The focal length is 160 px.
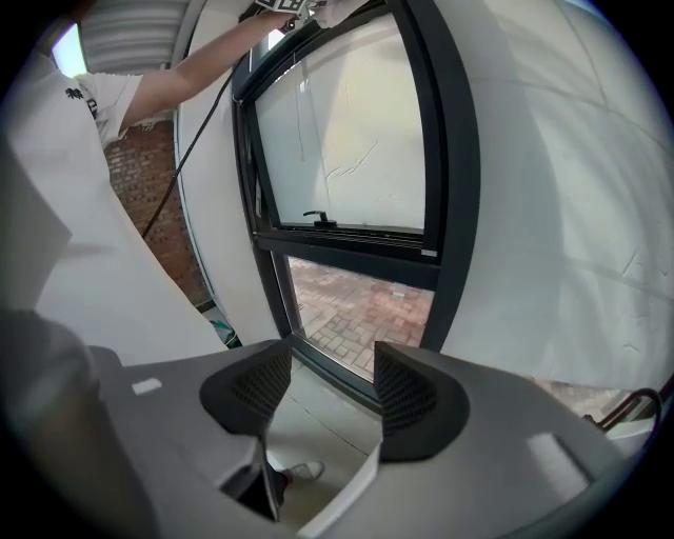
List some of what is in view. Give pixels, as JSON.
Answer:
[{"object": "shoe", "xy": [301, 470]}]

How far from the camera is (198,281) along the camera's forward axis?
4.894 ft

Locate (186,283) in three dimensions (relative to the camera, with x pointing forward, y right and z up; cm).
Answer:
(138.9, -164.6, -20.5)

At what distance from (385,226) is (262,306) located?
851 mm

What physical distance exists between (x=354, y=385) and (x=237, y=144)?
54.81 inches

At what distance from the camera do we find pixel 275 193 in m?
0.742

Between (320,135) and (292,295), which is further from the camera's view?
(292,295)

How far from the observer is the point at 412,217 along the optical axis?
0.419m

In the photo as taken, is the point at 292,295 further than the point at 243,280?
Yes

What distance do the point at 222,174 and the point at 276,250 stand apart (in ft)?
1.548

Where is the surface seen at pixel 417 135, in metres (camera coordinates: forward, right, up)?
(0.310, 0.211, 0.332)

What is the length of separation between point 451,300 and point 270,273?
34.65 inches

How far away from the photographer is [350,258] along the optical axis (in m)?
0.460

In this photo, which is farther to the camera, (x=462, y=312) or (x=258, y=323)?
(x=258, y=323)

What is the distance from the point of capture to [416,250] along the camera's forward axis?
0.330 metres

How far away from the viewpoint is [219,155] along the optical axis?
1.888ft

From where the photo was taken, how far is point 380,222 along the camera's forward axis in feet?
1.597

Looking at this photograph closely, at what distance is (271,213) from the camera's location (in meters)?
0.776
